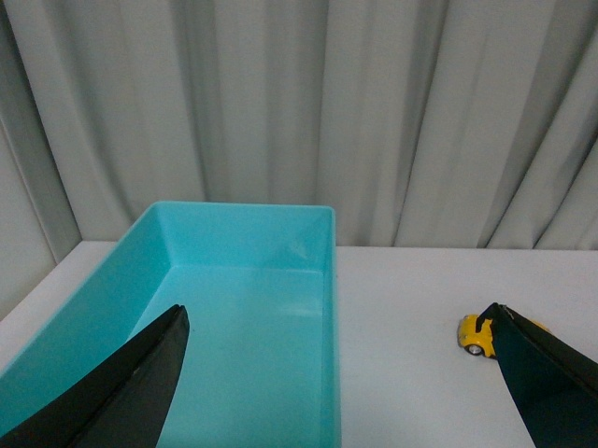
<question>Roughly how far is the white table near <411, 280> from the grey curtain near <280, 102> in the actual scene?
A. 146 mm
B. 297 mm</question>
<answer>B. 297 mm</answer>
<question>Please tell me the depth of the grey curtain near <280, 102> as seen from the camera.
A. 248 mm
B. 464 mm
C. 867 mm</question>
<answer>B. 464 mm</answer>
<question>What's the spatial distance between pixel <377, 302> and pixel <196, 257>?
A. 447 mm
B. 256 mm</question>
<answer>B. 256 mm</answer>
<question>How far does the camera sit from the white table near <411, 280>?
A. 1983 mm
B. 520 mm
C. 3872 mm
D. 1016 mm</question>
<answer>B. 520 mm</answer>
<question>Guess how far pixel <196, 257> is from the lens.
A. 526 mm
B. 771 mm</question>
<answer>A. 526 mm</answer>
<question>Depth estimate for pixel <141, 55>, please.
A. 421 mm
B. 634 mm</question>
<answer>A. 421 mm</answer>
<question>Depth reading at pixel <378, 121>?
A. 150 mm
B. 323 mm
C. 475 mm
D. 220 mm</question>
<answer>C. 475 mm</answer>
